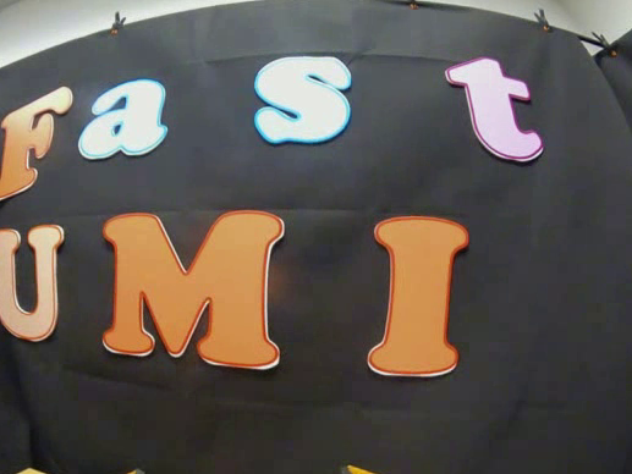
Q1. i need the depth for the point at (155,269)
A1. 70.7 cm

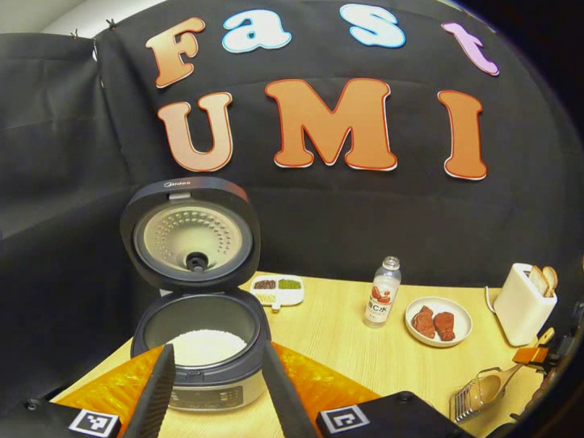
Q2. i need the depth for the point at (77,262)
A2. 65.9 cm

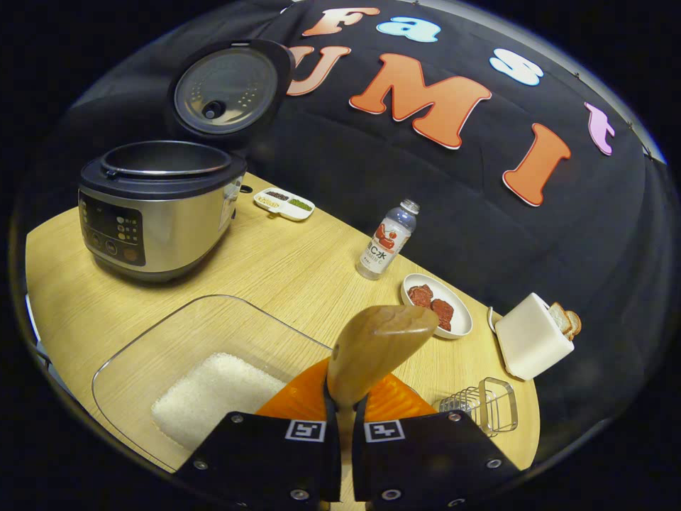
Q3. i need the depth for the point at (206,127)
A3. 26.7 cm

